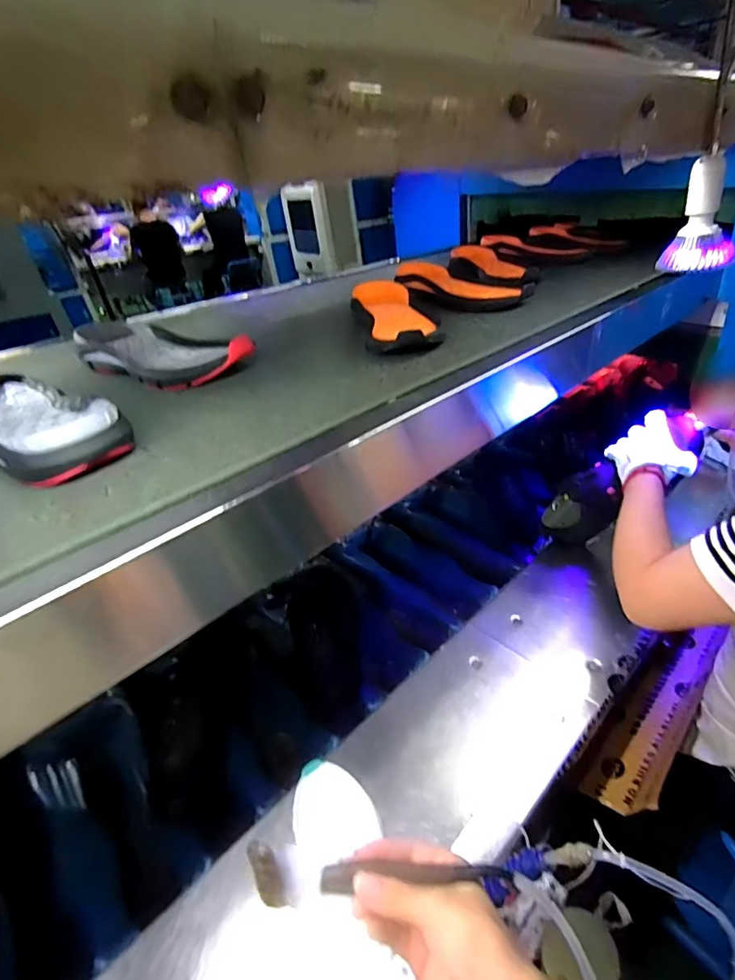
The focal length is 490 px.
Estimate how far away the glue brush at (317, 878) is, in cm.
32.9
